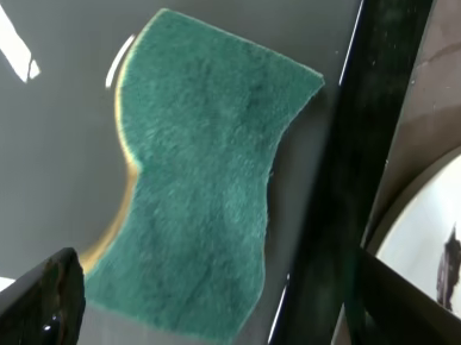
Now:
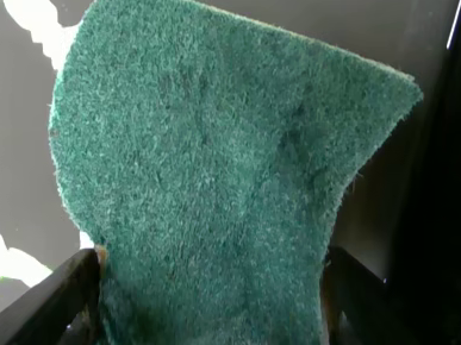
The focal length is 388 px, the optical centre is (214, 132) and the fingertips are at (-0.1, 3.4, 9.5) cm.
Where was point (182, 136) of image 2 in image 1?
[195, 97]
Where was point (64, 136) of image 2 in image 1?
[130, 91]
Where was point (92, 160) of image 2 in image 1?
[144, 106]
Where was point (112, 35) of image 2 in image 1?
[162, 37]
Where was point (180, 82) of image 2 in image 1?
[196, 66]
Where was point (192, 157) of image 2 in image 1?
[199, 110]
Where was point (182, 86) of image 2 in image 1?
[197, 69]
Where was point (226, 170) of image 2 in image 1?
[217, 119]
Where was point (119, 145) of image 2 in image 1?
[161, 98]
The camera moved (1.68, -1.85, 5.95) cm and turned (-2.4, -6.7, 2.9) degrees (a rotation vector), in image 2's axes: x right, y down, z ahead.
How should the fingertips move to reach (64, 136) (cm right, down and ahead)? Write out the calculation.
Same point in image 1: (130, 91)
Lens distortion: small
Without the rotation = (130, 91) rotated by (2.4, 6.7, -2.9) degrees = (174, 79)
Shift in x = 174 - 64 = 110 px
Pixels from centre = 174 - 214 = -40 px
Depth = (focal length · move right - pixels from centre · move ahead) / shift = (388 · 1.68 - (-40) · 5.95) / 110 = (651.84 - (-238)) / 110 = 889.84 / 110 = 8.1 cm
Right of the camera = (x - centre x) · depth / focal length = (64 - 214) · 8.1 / 388 = -3.1 cm
Down from the camera = (y - centre y) · depth / focal length = (136 - 132) · 8.1 / 388 = 0.1 cm
Offset = (right, down, depth) - fingertips = (-3.1, 0.1, 8.1) - (-0.1, 3.4, 9.5) = (-3.0, -3.3, -1.4) cm
Between the fingers? no
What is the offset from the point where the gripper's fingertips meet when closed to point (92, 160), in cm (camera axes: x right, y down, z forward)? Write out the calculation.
Same point in image 1: (144, 106)
Lens distortion: small
Without the rotation = (144, 106) rotated by (2.4, 6.7, -2.9) degrees = (188, 92)
Shift in x = 188 - 92 = 96 px
Pixels from centre = 188 - 214 = -26 px
Depth = (focal length · move right - pixels from centre · move ahead) / shift = (388 · 1.68 - (-26) · 5.95) / 96 = (651.84 - (-154.7)) / 96 = 806.54 / 96 = 8.4 cm
Right of the camera = (x - centre x) · depth / focal length = (92 - 214) · 8.4 / 388 = -2.6 cm
Down from the camera = (y - centre y) · depth / focal length = (160 - 132) · 8.4 / 388 = 0.6 cm
Offset = (right, down, depth) - fingertips = (-2.6, 0.6, 8.4) - (-0.1, 3.4, 9.5) = (-2.5, -2.8, -1.1) cm
Between the fingers? no
